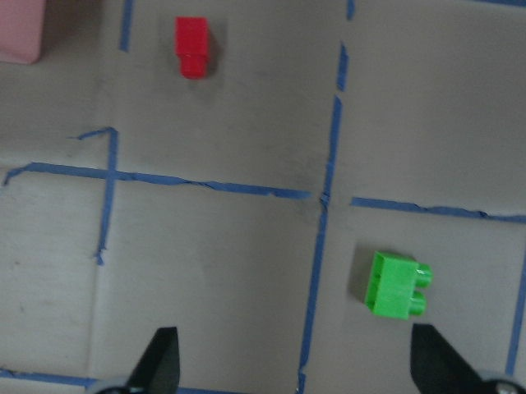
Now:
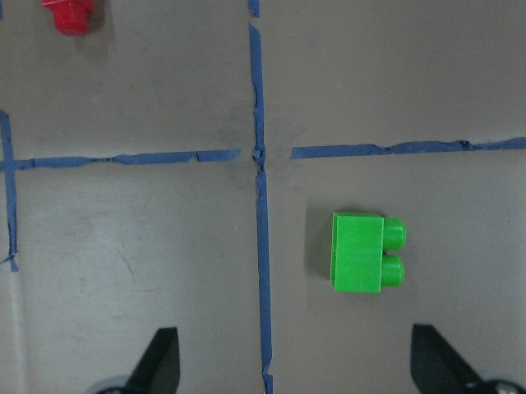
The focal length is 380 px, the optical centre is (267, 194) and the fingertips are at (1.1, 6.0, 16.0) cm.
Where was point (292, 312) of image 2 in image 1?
[330, 326]
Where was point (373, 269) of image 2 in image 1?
[403, 301]
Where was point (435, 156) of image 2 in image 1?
[459, 219]
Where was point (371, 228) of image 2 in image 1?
[406, 269]
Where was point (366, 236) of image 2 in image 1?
[402, 275]
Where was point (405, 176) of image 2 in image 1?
[435, 231]
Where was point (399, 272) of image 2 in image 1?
[422, 306]
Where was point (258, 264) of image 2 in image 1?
[310, 285]
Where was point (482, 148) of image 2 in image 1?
[494, 218]
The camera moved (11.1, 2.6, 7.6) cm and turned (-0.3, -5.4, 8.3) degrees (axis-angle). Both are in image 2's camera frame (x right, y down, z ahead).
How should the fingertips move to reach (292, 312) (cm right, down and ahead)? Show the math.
Match in image 1: (330, 326)
Lens distortion: small
With the camera's turn undone = (330, 326) rotated by (0.3, 5.4, -8.3) degrees = (386, 313)
Parallax in x = 386 − 292 = 94 px
Pixels from centre = 386 − 267 = 119 px
Depth = (focal length × move right − pixels from centre × move ahead) ÷ parallax = (380 × 11.1 − 119 × 7.6) ÷ 94 = (4218 − 904.4) ÷ 94 = 3313.6 ÷ 94 = 35.3 cm
Right of the camera = (x − centre x) × depth ÷ focal length = (292 − 267) × 35.3 ÷ 380 = 2.3 cm
Down from the camera = (y − centre y) × depth ÷ focal length = (312 − 194) × 35.3 ÷ 380 = 11.0 cm
From the fingertips = (right, down, depth) − fingertips = (2.3, 11.0, 35.3) − (1.1, 6.0, 16.0) = (1.2, 5.0, 19.3) cm
Is that point where the fingertips would close? no
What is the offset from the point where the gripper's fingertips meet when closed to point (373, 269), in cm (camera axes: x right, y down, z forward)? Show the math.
Match in image 1: (403, 301)
Lens distortion: small
With the camera's turn undone = (403, 301) rotated by (0.3, 5.4, -8.3) degrees = (459, 279)
Parallax in x = 459 − 373 = 86 px
Pixels from centre = 459 − 267 = 192 px
Depth = (focal length × move right − pixels from centre × move ahead) ÷ parallax = (380 × 11.1 − 192 × 7.6) ÷ 86 = (4218 − 1459.2) ÷ 86 = 2758.8 ÷ 86 = 32.1 cm
Right of the camera = (x − centre x) × depth ÷ focal length = (373 − 267) × 32.1 ÷ 380 = 9.0 cm
Down from the camera = (y − centre y) × depth ÷ focal length = (269 − 194) × 32.1 ÷ 380 = 6.3 cm
From the fingertips = (right, down, depth) − fingertips = (9.0, 6.3, 32.1) − (1.1, 6.0, 16.0) = (7.9, 0.3, 16.1) cm
Is that point where the fingertips would close? no
